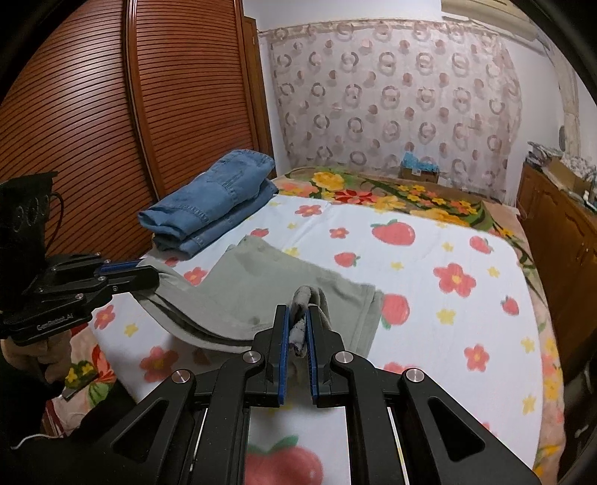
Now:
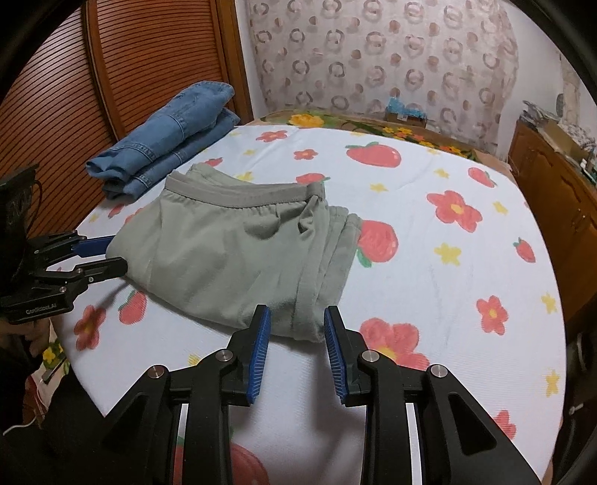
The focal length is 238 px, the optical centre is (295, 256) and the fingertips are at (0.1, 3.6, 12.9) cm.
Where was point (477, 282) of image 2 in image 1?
[467, 335]
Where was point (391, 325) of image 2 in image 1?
[404, 367]
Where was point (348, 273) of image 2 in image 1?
[374, 334]
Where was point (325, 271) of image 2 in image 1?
[360, 332]
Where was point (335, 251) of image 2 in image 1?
[366, 318]
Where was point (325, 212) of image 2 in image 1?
[360, 289]
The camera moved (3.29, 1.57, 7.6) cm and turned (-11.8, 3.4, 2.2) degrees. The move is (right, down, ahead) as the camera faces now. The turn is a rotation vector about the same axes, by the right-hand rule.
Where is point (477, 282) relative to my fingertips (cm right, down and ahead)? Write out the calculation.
Match in image 1: (467, 335)
Lens distortion: too large to triangulate
Depth ≈ 14.8 cm
Right of the camera ≈ 14.6 cm
Down from the camera ≈ 2.0 cm
Offset = (right, down, depth) − fingertips = (14.6, 2.0, 14.8) − (0.1, 3.6, 12.9) = (14.5, -1.6, 1.9) cm
Would the fingertips close on that exact spot? no
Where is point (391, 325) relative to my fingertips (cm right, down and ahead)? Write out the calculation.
Match in image 1: (404, 367)
Lens distortion: too large to triangulate
Depth ≈ 13.9 cm
Right of the camera ≈ 6.2 cm
Down from the camera ≈ 4.4 cm
Offset = (right, down, depth) − fingertips = (6.2, 4.4, 13.9) − (0.1, 3.6, 12.9) = (6.1, 0.8, 1.0) cm
Would the fingertips close on that exact spot? no
